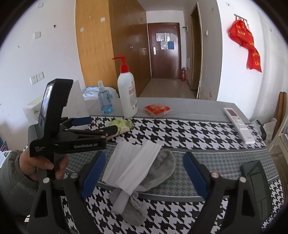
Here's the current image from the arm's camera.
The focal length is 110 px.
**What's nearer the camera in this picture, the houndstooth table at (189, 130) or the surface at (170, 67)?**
the houndstooth table at (189, 130)

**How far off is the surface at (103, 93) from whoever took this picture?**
36.4 centimetres

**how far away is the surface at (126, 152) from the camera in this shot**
24.4 centimetres

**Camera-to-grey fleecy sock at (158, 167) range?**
20.1 centimetres

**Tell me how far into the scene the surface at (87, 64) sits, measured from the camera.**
126.2 centimetres

